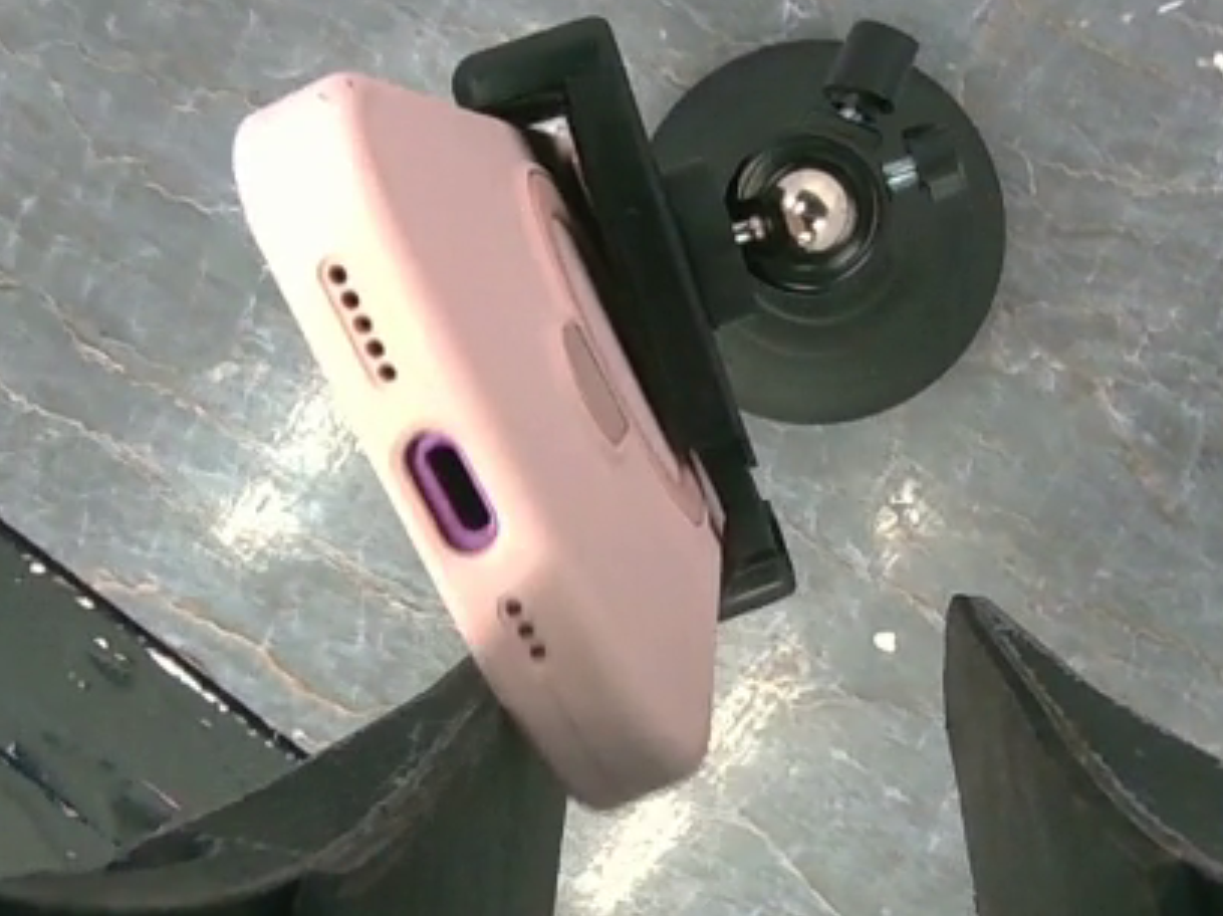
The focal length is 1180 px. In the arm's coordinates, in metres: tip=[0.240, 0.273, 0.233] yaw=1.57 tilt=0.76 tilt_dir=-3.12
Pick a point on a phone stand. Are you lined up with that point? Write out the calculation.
Phone stand: at (863, 317)
Where the gripper would land if it went straight down: (788, 448)
Error right in the picture ≈ 0.023 m
Error up in the picture ≈ 0.040 m
Picture right, in the arm's axes = (cos(yaw), sin(yaw)) = (cos(1.57), sin(1.57)) = (0.001, 1.000)
Picture up, in the arm's axes = (-sin(yaw), cos(yaw)) = (-1.000, 0.001)
Move = error right × picture right + error up × picture up = 0.023 × (0.001, 1.000) + 0.040 × (-1.000, 0.001) = (-0.040, 0.023) m
New position = tip + move = (0.240, 0.273) + (-0.040, 0.023) = (0.200, 0.296) m
Length of the move = √((-0.040)² + 0.023²) = 0.046 m
Lined up (within 0.02 m)? 0.046 ≥ 0.02, so no
